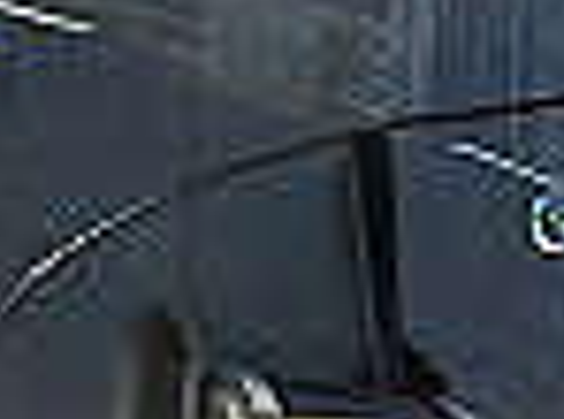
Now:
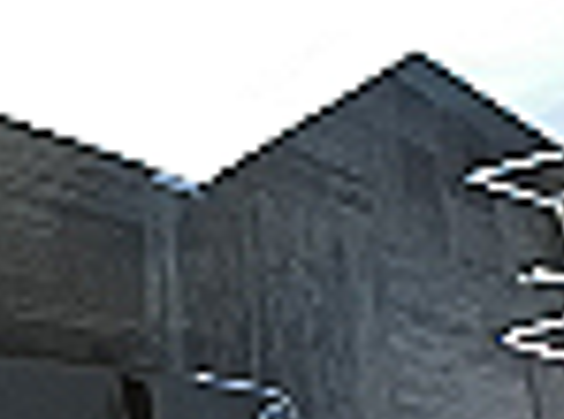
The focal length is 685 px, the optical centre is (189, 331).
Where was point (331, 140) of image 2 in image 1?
out of view
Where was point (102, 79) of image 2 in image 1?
out of view
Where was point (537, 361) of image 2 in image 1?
out of view
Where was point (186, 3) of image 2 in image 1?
out of view
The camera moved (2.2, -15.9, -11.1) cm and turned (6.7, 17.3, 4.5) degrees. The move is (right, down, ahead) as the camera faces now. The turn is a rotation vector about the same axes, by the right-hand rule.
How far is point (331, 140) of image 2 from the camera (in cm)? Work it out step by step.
Match in image 1: out of view, so can't triangulate
Depth by eye ≈ 156.6 cm
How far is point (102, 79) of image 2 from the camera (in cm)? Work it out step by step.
Match in image 1: out of view, so can't triangulate
Depth by eye ≈ 96.7 cm
